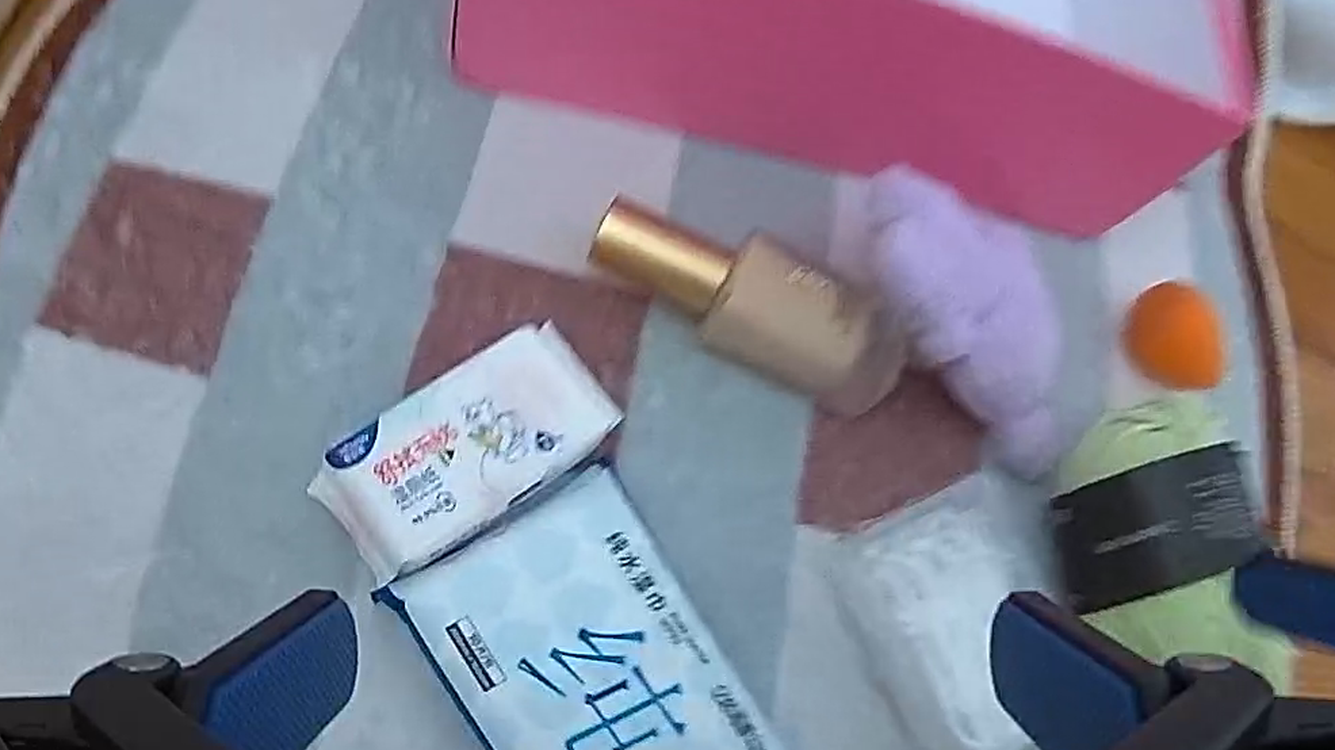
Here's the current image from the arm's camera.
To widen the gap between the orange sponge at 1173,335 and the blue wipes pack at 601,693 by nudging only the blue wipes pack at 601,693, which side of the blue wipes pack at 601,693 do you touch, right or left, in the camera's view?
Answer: right
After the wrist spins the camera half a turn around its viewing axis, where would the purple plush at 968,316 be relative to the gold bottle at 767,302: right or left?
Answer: left
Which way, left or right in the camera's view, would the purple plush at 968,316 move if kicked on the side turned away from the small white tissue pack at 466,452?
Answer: left
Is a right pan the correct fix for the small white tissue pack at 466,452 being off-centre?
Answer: no
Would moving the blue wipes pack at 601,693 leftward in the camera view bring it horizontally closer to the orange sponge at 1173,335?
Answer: no
